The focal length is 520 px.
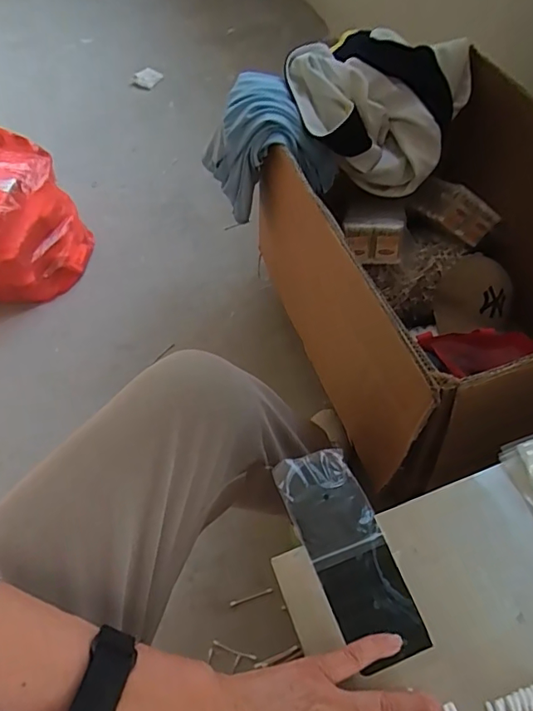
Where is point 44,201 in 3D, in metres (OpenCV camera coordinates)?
(-0.489, -0.339, 1.135)

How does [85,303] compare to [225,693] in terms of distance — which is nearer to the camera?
[225,693]

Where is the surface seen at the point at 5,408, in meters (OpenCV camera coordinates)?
(-0.559, 0.113, 1.105)

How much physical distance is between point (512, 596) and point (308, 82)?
77.2 cm

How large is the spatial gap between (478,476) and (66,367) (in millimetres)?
901

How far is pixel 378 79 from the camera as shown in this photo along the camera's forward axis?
2.811 feet

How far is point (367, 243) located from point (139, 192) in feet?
2.384

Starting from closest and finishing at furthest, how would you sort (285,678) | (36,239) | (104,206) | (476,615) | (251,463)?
(285,678)
(476,615)
(251,463)
(36,239)
(104,206)

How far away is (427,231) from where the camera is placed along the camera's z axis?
1.045m

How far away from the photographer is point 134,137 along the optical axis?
1.512 m

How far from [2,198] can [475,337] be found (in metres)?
0.935

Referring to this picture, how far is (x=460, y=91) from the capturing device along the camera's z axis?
3.058 ft

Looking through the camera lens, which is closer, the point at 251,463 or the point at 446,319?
the point at 251,463

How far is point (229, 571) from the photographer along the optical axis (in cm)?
85.9

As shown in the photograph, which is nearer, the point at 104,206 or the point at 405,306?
the point at 405,306

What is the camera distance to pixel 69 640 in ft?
0.935

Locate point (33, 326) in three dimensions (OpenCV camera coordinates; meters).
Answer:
(-0.525, -0.065, 1.163)

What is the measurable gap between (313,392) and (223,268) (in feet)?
1.335

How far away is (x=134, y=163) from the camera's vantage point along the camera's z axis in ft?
4.738

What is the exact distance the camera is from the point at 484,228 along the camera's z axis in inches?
39.01

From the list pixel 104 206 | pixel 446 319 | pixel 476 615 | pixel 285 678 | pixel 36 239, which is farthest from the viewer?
pixel 104 206

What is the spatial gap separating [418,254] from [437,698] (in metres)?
0.803

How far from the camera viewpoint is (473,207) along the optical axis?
0.966 metres
